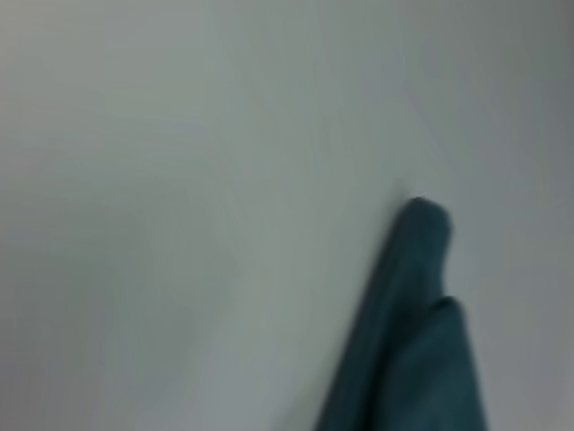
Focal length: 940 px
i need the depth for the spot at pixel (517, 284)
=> Estimated at 55.0 cm.
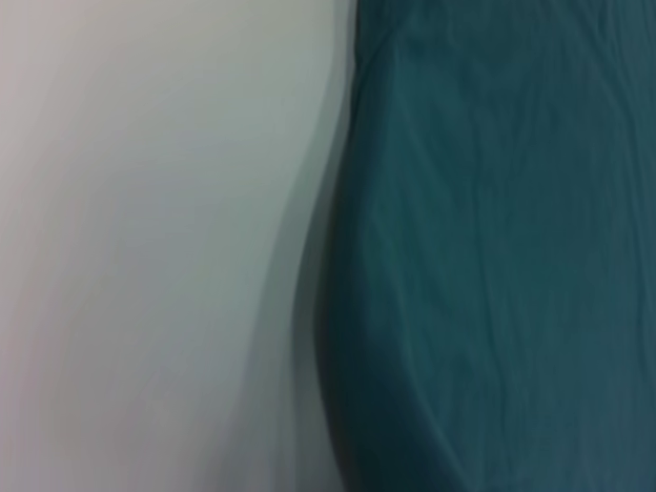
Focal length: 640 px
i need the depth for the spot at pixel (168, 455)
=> Estimated at 15.0 cm.
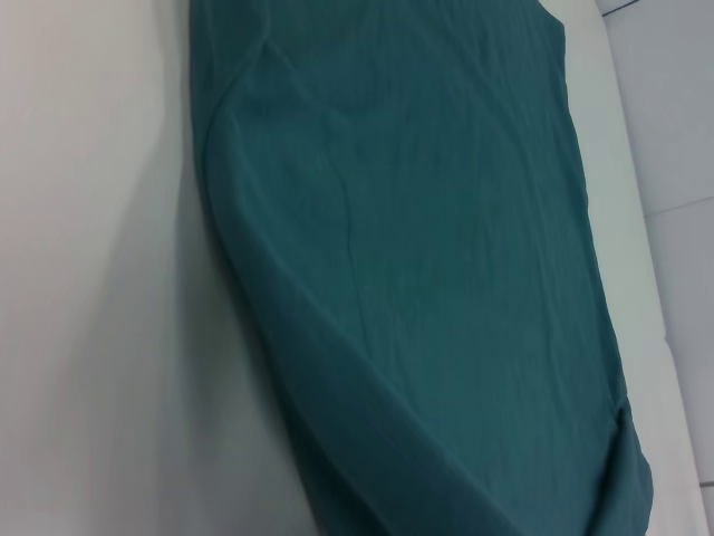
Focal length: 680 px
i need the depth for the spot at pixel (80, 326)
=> Estimated at 17.7 cm.
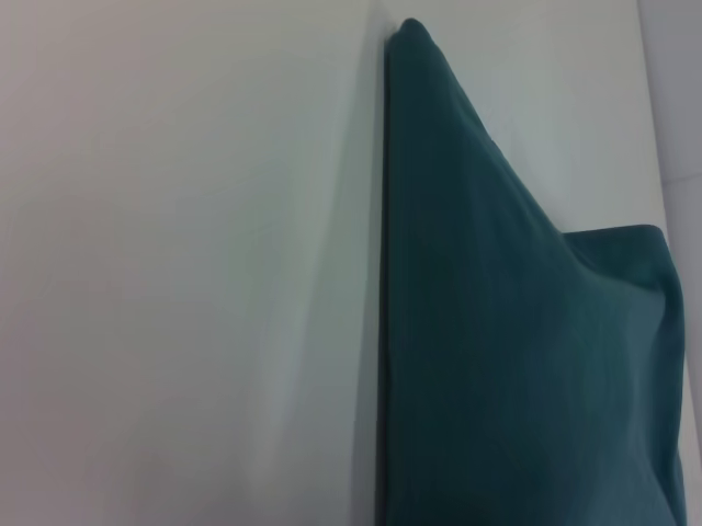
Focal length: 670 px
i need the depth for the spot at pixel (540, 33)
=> Estimated at 47.5 cm.
